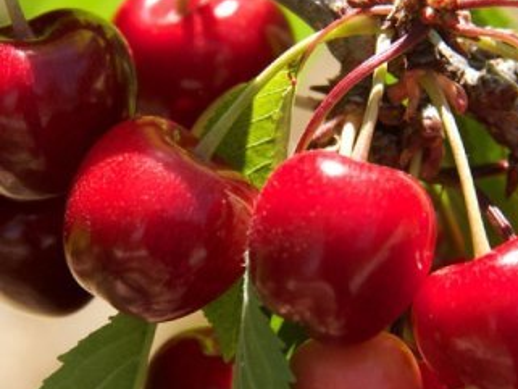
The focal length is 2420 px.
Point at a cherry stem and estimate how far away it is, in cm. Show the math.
Pixel: (460, 167)
Edge pixels: (431, 73), (484, 254)
Size in the image = √((484 − 431)² + (254 − 73)²) = 189 px
Physical size ≈ 2.2 cm
Depth = focal length × physical size / size in the image = 2420 × 2.2 / 189 = 28.2 cm
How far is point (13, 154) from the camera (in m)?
0.298
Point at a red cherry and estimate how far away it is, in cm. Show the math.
Pixel: (155, 221)
Edge pixels: (121, 123), (186, 313)
Size in the image = √((186 − 121)² + (313 − 123)²) = 201 px
Physical size ≈ 2.3 cm
Depth = focal length × physical size / size in the image = 2420 × 2.3 / 201 = 27.7 cm
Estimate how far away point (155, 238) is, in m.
0.277
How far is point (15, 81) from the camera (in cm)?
29.6
